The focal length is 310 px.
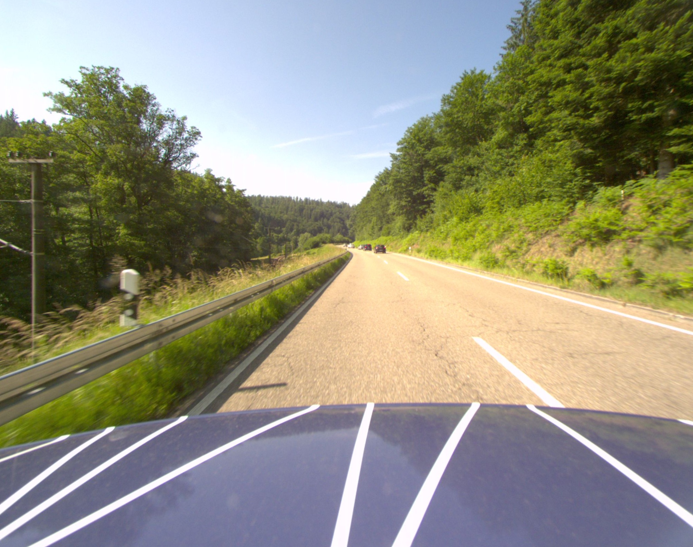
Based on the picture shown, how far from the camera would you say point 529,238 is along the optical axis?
13.0 metres

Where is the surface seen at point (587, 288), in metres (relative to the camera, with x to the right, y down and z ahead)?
(6.94, 0.43, 8.46)

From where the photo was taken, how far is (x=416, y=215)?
194 feet

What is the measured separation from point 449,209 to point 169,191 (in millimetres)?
44067

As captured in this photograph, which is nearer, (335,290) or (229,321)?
(229,321)

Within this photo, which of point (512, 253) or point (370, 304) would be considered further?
point (512, 253)

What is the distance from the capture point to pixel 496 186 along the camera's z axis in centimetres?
2311

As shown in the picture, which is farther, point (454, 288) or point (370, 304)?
point (454, 288)

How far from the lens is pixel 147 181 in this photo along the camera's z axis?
39.6 m

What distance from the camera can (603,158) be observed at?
1173cm

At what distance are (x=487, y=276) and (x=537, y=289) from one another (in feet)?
12.8

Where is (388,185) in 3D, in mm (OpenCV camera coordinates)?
(7823, -15903, 54659)

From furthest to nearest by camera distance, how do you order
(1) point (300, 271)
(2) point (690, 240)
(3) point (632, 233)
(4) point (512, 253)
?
1. (4) point (512, 253)
2. (1) point (300, 271)
3. (3) point (632, 233)
4. (2) point (690, 240)

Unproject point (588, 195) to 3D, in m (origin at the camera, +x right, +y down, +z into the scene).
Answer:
(10.69, -3.41, 12.67)

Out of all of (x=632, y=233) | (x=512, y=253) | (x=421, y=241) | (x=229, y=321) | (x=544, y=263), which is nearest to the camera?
(x=229, y=321)

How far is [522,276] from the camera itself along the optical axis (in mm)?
11632

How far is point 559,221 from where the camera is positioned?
11.7 m

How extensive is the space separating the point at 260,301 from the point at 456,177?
1532 inches

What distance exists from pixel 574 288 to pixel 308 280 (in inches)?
339

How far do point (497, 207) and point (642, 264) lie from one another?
1705 centimetres

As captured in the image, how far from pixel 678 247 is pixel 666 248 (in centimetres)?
36

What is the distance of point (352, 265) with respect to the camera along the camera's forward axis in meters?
24.9

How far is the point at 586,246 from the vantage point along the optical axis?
32.2 ft
